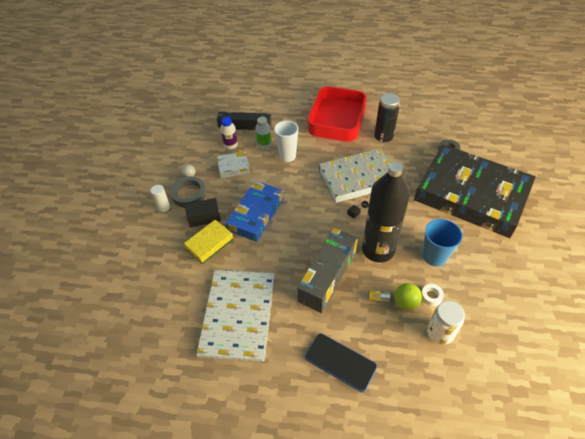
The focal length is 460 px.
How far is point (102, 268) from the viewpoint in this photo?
121.6 centimetres

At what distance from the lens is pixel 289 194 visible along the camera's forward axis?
1.36 meters

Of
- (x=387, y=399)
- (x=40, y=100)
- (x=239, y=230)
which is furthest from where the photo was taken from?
(x=40, y=100)

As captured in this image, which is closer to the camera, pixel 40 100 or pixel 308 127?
pixel 308 127

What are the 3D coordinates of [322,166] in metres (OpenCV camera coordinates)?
(0.089, -0.160, 1.385)

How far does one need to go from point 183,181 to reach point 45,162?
0.48 metres

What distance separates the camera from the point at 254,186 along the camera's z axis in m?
1.33

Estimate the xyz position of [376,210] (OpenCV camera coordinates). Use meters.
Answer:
(0.194, -0.021, 1.054)

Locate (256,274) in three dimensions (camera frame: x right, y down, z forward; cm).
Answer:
(-9.3, 14.0, 117.8)

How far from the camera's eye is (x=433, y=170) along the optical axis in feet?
4.36

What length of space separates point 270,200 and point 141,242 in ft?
1.23

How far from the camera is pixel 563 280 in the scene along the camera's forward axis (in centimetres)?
115.6

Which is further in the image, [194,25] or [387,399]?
[194,25]

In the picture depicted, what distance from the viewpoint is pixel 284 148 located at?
139.2 cm

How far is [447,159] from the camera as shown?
135.5 centimetres

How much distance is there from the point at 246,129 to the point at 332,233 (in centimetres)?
55.5

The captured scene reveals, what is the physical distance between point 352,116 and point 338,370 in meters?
0.88

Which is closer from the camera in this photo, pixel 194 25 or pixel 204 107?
pixel 204 107

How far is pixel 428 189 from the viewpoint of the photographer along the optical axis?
128.4 centimetres

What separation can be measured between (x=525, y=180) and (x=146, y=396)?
1.13 m

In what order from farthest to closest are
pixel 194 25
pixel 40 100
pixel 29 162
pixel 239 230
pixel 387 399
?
pixel 194 25
pixel 40 100
pixel 29 162
pixel 239 230
pixel 387 399

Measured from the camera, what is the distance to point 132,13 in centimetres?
204.7

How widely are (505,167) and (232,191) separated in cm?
80.1
